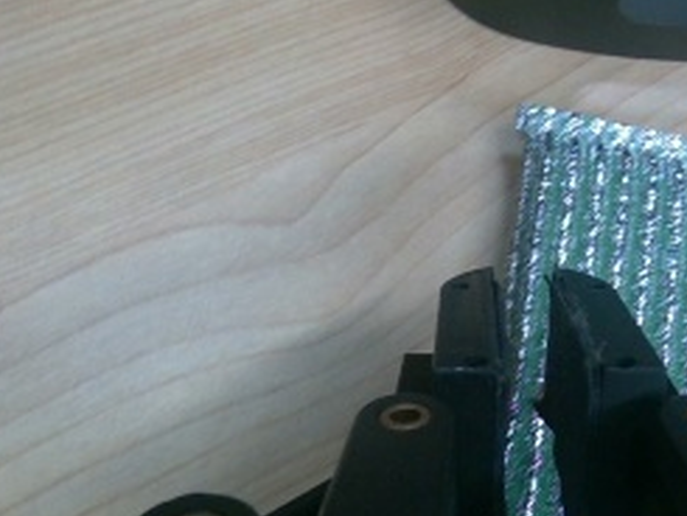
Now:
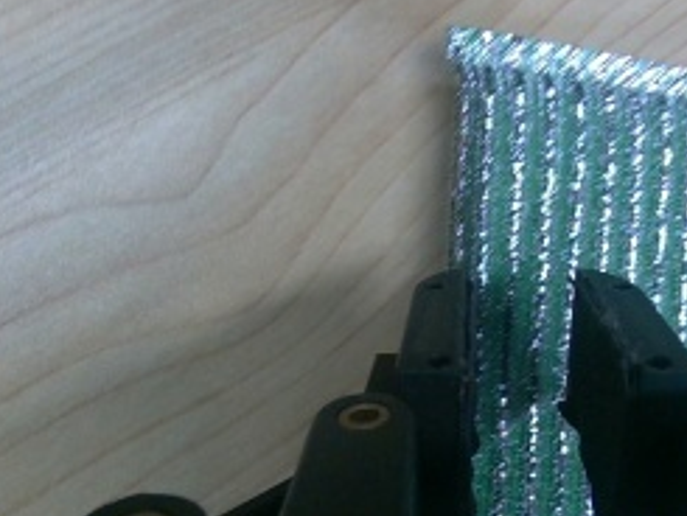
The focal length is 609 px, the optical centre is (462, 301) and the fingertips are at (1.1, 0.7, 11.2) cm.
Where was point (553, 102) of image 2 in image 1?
[603, 161]
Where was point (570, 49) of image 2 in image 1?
[622, 125]
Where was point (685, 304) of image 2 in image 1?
out of view
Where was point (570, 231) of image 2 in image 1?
[613, 265]
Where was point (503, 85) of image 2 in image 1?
[560, 146]
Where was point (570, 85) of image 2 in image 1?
[619, 150]
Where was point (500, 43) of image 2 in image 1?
[561, 117]
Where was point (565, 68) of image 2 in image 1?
[615, 138]
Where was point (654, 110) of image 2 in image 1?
out of view
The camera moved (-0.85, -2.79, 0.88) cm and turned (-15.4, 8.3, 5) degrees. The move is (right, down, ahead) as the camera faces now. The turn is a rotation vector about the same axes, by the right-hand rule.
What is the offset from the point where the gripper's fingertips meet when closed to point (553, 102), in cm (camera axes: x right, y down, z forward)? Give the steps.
Same point in image 1: (603, 161)
Lens distortion: small
With the camera's turn undone = (603, 161) rotated by (15.4, -8.3, -5) degrees = (501, -31)
Disparity in y = -31 − 102 = -133 px
Pixels from centre = -31 − 301 = -332 px
Depth = (focal length × move down − pixels from centre × move ahead) / disparity = (609 × (-2.79) − (-332) × 0.88) / (-133) = (-1699.11 − (-292.16)) / (-133) = -1406.95 / (-133) = 10.6 cm
Right of the camera = (x − centre x) × depth / focal length = (553 − 462) × 10.6 / 609 = 1.6 cm
Down from the camera = (y − centre y) × depth / focal length = (102 − 301) × 10.6 / 609 = -3.5 cm
Offset = (right, down, depth) − fingertips = (1.6, -3.5, 10.6) − (1.1, 0.7, 11.2) = (0.5, -4.2, -0.6) cm
Would the fingertips close on that exact spot? no
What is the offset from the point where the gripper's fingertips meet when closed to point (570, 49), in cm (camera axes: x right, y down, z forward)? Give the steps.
Same point in image 1: (622, 125)
Lens distortion: small
With the camera's turn undone = (622, 125) rotated by (15.4, -8.3, -5) degrees = (519, -76)
Disparity in y = -76 − 49 = -125 px
Pixels from centre = -76 − 301 = -377 px
Depth = (focal length × move down − pixels from centre × move ahead) / disparity = (609 × (-2.79) − (-377) × 0.88) / (-125) = (-1699.11 − (-331.76)) / (-125) = -1367.35 / (-125) = 10.9 cm
Right of the camera = (x − centre x) × depth / focal length = (570 − 462) × 10.9 / 609 = 1.9 cm
Down from the camera = (y − centre y) × depth / focal length = (49 − 301) × 10.9 / 609 = -4.5 cm
Offset = (right, down, depth) − fingertips = (1.9, -4.5, 10.9) − (1.1, 0.7, 11.2) = (0.8, -5.2, -0.3) cm
Would the fingertips close on that exact spot? no
